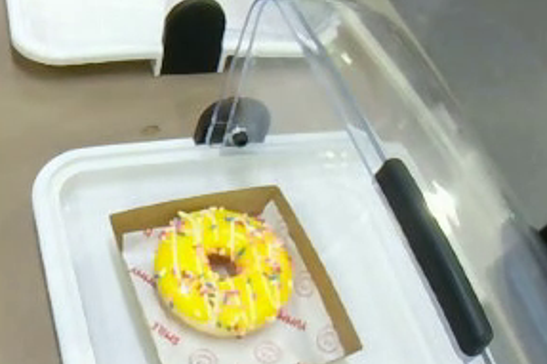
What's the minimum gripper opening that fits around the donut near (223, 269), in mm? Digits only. 91
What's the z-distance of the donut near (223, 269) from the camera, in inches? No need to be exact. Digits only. 18
